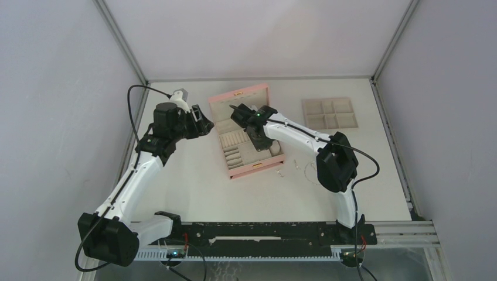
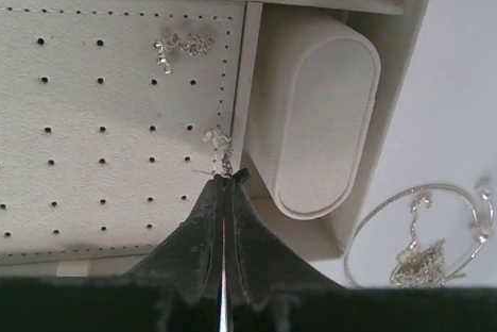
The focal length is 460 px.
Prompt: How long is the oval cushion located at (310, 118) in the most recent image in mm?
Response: About 73 mm.

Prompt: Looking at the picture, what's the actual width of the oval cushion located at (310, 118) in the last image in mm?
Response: About 42 mm.

